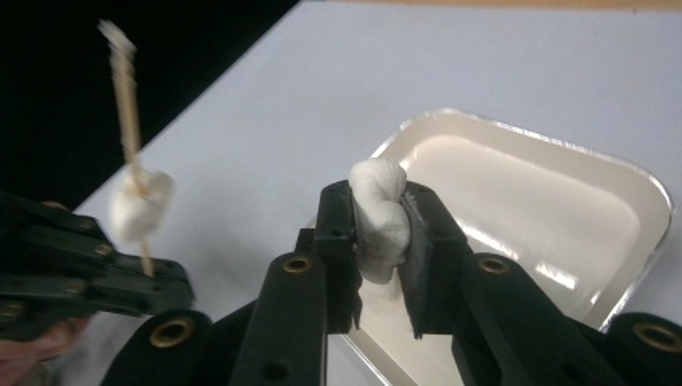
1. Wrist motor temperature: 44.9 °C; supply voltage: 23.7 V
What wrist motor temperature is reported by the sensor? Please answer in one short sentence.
The reported wrist motor temperature is 44.9 °C.
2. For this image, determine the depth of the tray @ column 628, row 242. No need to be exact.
0.16 m
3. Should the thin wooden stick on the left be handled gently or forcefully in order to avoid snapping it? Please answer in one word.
Gently
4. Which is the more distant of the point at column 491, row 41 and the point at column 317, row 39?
The point at column 317, row 39
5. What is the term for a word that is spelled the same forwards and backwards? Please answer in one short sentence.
Such a word is called a palindrome.
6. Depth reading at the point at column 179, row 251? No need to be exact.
0.30 m
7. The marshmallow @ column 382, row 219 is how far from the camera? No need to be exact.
0.09 m
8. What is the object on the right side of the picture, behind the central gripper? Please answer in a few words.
A white tray with a shiny silver rim
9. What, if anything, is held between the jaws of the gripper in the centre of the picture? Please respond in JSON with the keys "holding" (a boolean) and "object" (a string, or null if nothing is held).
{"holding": true, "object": "soft, lumpy white item resembling a marshmallow"}
